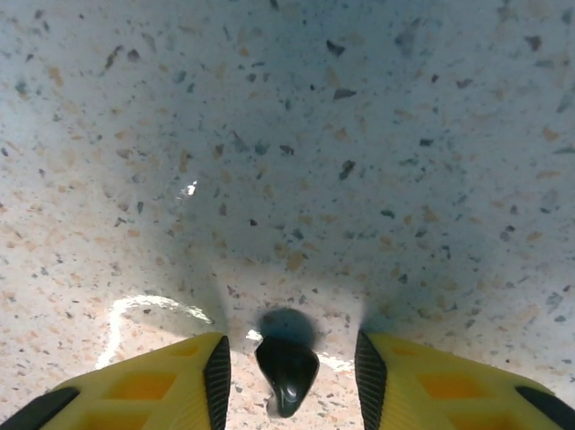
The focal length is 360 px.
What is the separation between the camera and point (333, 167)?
70 millimetres

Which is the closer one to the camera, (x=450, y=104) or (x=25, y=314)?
(x=450, y=104)

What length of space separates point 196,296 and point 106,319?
30 millimetres

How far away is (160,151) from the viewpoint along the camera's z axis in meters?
0.073

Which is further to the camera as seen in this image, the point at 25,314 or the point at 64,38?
the point at 25,314

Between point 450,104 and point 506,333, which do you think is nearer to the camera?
point 450,104

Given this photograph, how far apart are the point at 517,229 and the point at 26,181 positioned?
0.349ft

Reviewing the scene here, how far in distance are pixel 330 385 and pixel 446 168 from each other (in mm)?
68

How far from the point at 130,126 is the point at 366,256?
56mm

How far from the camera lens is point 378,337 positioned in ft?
0.276

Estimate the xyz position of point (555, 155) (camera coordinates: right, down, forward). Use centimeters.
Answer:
(4.8, -1.1, 6.4)

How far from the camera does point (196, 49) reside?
2.47 inches

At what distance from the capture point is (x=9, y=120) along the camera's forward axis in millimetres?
74

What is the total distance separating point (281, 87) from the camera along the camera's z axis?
0.210 feet

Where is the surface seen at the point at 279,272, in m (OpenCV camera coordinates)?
(-0.002, 0.013, 0.083)

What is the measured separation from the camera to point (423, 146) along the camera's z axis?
66 mm

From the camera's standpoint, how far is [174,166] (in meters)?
0.074

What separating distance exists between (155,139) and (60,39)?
24 millimetres

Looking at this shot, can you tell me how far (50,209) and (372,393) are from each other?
0.085 meters

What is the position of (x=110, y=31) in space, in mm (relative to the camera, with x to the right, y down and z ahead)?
(-31, -33, 63)

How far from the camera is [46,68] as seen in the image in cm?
6.8
